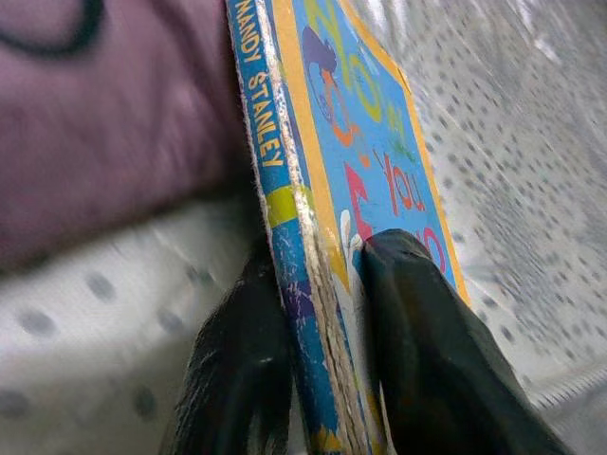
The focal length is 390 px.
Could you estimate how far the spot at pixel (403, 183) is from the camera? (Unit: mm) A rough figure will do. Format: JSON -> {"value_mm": 158}
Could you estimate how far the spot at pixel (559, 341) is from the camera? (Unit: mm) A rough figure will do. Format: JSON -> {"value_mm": 211}
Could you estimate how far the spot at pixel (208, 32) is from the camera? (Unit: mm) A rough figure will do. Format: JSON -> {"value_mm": 84}
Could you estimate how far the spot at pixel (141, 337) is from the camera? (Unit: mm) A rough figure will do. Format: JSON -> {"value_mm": 96}
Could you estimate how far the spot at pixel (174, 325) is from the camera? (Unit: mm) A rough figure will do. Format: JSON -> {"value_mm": 101}
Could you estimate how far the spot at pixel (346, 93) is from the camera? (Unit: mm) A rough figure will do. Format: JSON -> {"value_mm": 132}
